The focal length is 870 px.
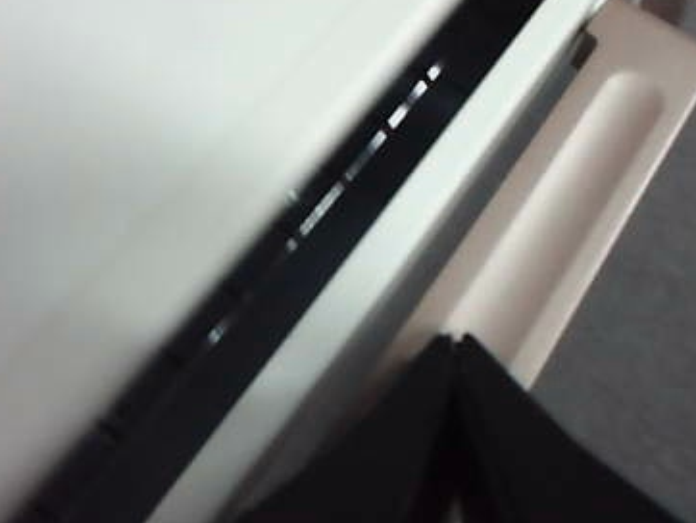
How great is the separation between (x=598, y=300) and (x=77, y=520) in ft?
0.810

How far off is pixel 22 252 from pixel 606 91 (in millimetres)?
97

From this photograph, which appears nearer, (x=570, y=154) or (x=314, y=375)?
(x=314, y=375)

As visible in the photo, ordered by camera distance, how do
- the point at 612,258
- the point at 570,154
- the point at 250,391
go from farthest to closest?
the point at 612,258
the point at 570,154
the point at 250,391

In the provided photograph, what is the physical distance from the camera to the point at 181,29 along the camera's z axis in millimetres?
145

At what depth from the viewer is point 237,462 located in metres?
0.121

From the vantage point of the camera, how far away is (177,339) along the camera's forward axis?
0.441 feet

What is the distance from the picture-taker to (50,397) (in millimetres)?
129

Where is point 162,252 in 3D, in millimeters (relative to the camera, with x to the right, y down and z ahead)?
(-27, -1, 134)

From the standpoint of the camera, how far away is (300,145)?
0.138 metres

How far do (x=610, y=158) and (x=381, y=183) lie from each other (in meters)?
0.039

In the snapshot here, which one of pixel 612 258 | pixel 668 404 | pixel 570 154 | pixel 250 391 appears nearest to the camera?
pixel 250 391

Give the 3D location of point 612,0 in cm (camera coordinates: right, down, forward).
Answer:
(4.9, -4.8, 15.5)

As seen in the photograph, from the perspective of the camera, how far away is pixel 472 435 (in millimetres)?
104

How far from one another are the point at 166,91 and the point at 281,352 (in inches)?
1.87

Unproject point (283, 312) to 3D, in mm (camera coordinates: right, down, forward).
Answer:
(-10, 8, 140)

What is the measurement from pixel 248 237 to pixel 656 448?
22.9 cm

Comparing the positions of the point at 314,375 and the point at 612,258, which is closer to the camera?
the point at 314,375

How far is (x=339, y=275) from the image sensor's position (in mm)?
127

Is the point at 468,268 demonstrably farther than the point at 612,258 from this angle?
No

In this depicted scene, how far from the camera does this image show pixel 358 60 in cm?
14.2

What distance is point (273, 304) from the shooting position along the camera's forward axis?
0.464ft

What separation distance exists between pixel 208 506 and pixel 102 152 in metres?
0.056
